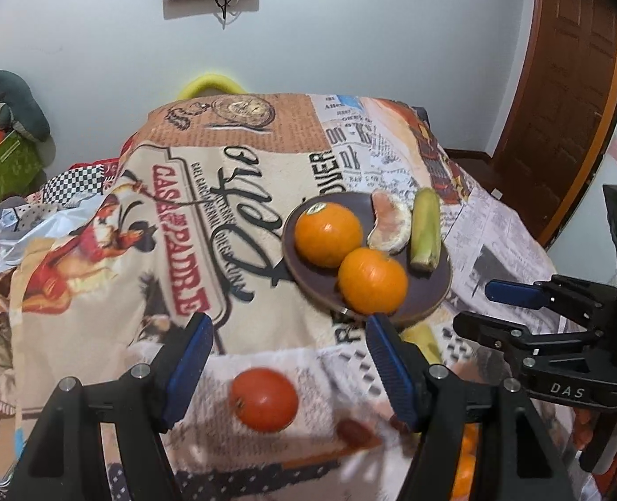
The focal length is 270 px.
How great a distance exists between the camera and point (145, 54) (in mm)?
793

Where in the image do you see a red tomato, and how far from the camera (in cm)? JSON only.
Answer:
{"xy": [264, 400], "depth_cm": 15.2}

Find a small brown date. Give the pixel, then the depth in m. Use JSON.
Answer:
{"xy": [355, 431], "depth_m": 0.174}

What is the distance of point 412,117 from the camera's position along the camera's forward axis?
0.562 m

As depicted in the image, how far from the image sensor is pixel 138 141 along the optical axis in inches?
14.89

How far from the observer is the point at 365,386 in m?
0.203

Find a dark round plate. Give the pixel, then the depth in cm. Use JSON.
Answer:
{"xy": [432, 289], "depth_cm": 26.6}

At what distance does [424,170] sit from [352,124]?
0.166 m

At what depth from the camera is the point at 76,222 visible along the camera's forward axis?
0.388m

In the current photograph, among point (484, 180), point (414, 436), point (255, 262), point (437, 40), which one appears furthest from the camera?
point (484, 180)

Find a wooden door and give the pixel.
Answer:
(566, 93)

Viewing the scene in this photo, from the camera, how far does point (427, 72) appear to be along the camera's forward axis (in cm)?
125.2

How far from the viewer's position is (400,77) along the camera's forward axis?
124.9cm

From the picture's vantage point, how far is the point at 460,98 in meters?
1.436

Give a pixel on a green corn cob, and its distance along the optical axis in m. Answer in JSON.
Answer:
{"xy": [426, 231], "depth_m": 0.282}

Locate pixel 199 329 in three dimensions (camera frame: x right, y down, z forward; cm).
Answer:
(-4.2, 3.1, 9.7)

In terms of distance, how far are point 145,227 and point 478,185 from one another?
0.583 m

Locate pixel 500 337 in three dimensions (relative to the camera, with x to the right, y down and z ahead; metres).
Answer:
(0.113, 0.051, 0.125)

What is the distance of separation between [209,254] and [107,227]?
123 mm

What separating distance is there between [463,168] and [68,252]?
2.204 metres

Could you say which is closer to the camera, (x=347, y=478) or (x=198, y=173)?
(x=347, y=478)
